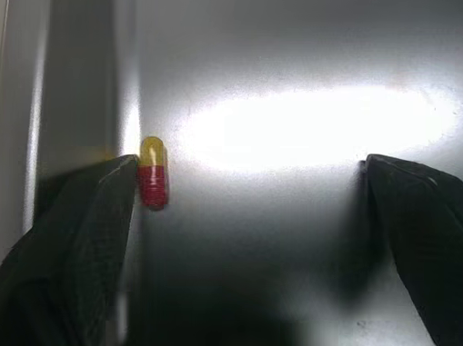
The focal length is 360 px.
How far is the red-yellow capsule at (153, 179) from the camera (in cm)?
10.4
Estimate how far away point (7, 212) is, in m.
0.075
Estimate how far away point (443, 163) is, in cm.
10.1
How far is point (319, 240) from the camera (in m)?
0.096
